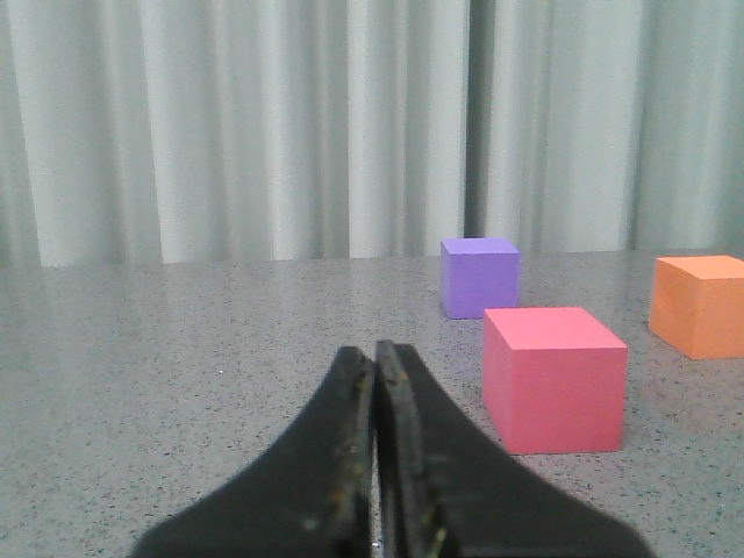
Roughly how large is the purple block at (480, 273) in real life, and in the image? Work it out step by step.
True size ≈ 7.4 cm
Endpoints: (480, 238), (480, 317)
Size in pixels = 317 − 238 = 79 px
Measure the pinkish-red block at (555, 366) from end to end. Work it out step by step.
True size ≈ 8.1 cm
Endpoints: (555, 308), (555, 452)
Size in pixels = 452 − 308 = 144 px
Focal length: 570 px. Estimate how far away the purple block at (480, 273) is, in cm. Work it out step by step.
Depth = focal length × true size ÷ size in pixels = 570 × 7.4 ÷ 79 = 53.4 cm
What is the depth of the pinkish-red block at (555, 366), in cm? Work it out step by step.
Depth = focal length × true size ÷ size in pixels = 570 × 8.1 ÷ 144 = 32.1 cm
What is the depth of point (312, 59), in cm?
68.3
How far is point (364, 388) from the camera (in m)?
0.098
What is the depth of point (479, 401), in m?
0.360
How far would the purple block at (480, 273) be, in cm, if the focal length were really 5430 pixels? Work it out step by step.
Depth = focal length × true size ÷ size in pixels = 5430 × 7.4 ÷ 79 = 508.6 cm
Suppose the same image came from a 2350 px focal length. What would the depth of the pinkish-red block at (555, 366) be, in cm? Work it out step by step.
Depth = focal length × true size ÷ size in pixels = 2350 × 8.1 ÷ 144 = 132.2 cm
